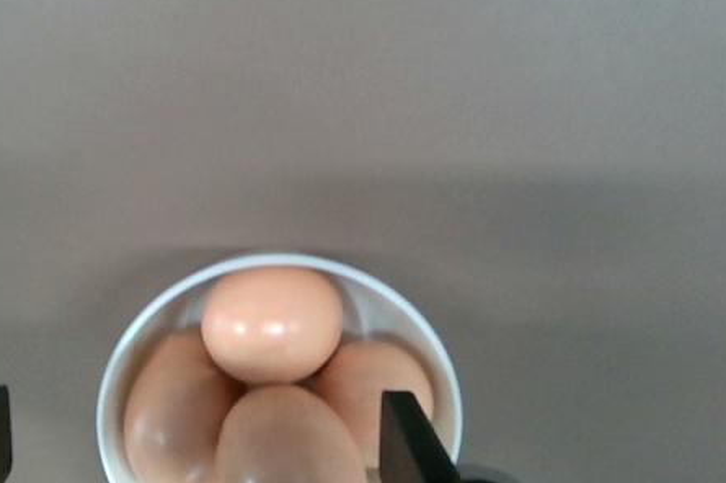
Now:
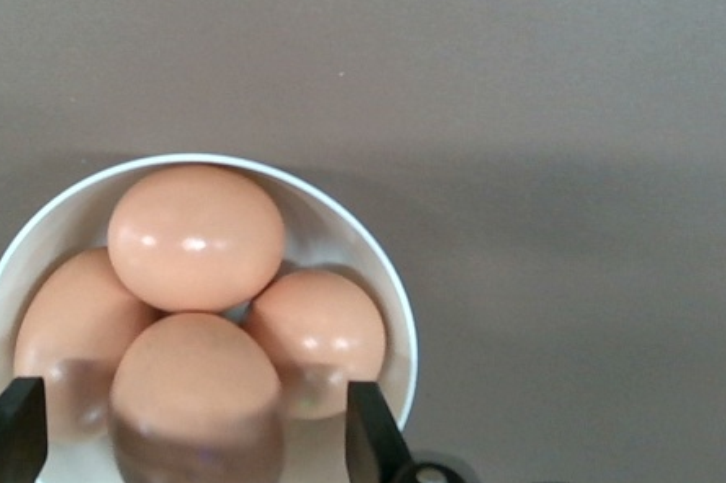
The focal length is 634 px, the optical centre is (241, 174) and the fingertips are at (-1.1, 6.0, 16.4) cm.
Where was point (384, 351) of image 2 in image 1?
[432, 406]
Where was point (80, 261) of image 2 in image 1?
[174, 343]
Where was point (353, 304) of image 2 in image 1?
[405, 369]
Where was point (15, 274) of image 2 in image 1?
[123, 359]
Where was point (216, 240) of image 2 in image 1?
[291, 324]
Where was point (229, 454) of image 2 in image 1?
out of view
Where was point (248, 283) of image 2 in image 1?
[318, 355]
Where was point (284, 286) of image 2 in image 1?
[346, 355]
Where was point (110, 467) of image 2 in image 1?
out of view
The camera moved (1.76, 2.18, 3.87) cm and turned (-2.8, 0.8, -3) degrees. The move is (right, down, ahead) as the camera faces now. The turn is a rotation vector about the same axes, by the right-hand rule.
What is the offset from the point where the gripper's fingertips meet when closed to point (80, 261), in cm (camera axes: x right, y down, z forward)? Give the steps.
Match in image 1: (174, 343)
Lens distortion: small
Corrected for the turn = (174, 343) rotated by (2.8, -0.8, 3) degrees = (158, 307)
Parallax in x = 158 - 80 = 78 px
Pixels from centre = 158 - 241 = -83 px
Depth = (focal length · move right - pixels from centre · move ahead) / parallax = (634 · 1.76 - (-83) · 3.87) / 78 = (1115.84 - (-321.21)) / 78 = 1437.05 / 78 = 18.4 cm
Right of the camera = (x - centre x) · depth / focal length = (80 - 241) · 18.4 / 634 = -4.7 cm
Down from the camera = (y - centre y) · depth / focal length = (261 - 174) · 18.4 / 634 = 2.5 cm
Offset = (right, down, depth) - fingertips = (-4.7, 2.5, 18.4) - (-1.1, 6.0, 16.4) = (-3.6, -3.5, 2.0) cm
Would the fingertips close on that exact spot? no
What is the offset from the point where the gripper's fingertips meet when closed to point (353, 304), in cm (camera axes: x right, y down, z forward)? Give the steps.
Match in image 1: (405, 369)
Lens distortion: small
Corrected for the turn = (405, 369) rotated by (2.8, -0.8, 3) degrees = (384, 343)
Parallax in y = 343 - 304 = 39 px
Pixels from centre = 343 - 174 = 169 px
Depth = (focal length · move down - pixels from centre · move ahead) / parallax = (634 · 2.18 - 169 · 3.87) / 39 = (1382.12 - 654.03) / 39 = 728.09 / 39 = 18.7 cm
Right of the camera = (x - centre x) · depth / focal length = (353 - 241) · 18.7 / 634 = 3.3 cm
Down from the camera = (y - centre y) · depth / focal length = (304 - 174) · 18.7 / 634 = 3.8 cm
Offset = (right, down, depth) - fingertips = (3.3, 3.8, 18.7) - (-1.1, 6.0, 16.4) = (4.4, -2.2, 2.3) cm
Would the fingertips close on that exact spot? no
